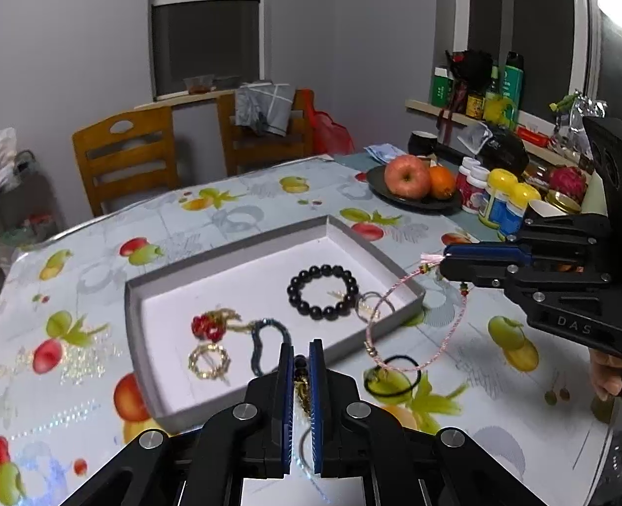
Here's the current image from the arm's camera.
| the surface at (511, 465) distance to camera | 17.7 cm |
| farther object (the surface at (434, 140) | the surface at (145, 413)) | The surface at (434, 140) |
| relative depth the surface at (104, 447) wrt the surface at (218, 425) | 11.4 cm |
| which nearer the surface at (342, 466) or the surface at (251, 118) | The surface at (342, 466) |
